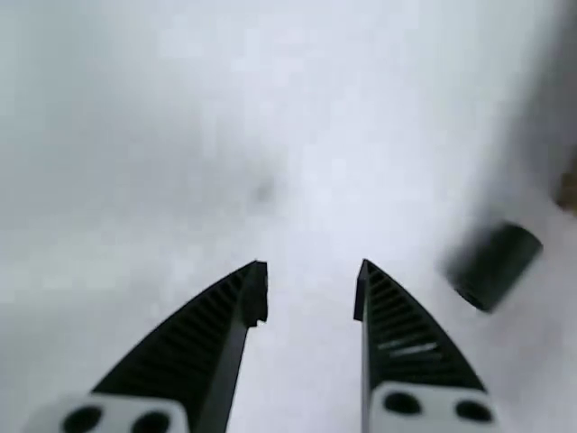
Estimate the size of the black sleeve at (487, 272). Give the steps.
Physical size ≈ 3.9 cm
Opposite edges: (465, 299), (524, 228)
Size in pixels = √((524 - 465)² + (299 - 228)²) = 92 px
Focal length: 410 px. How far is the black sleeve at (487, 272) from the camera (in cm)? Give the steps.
Depth = focal length × physical size / size in pixels = 410 × 3.9 / 92 = 17.4 cm
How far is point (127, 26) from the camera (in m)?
0.170
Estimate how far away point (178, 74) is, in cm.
17.1
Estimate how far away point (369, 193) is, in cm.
17.8
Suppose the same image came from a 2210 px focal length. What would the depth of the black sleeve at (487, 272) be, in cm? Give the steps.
Depth = focal length × physical size / size in pixels = 2210 × 3.9 / 92 = 93.7 cm
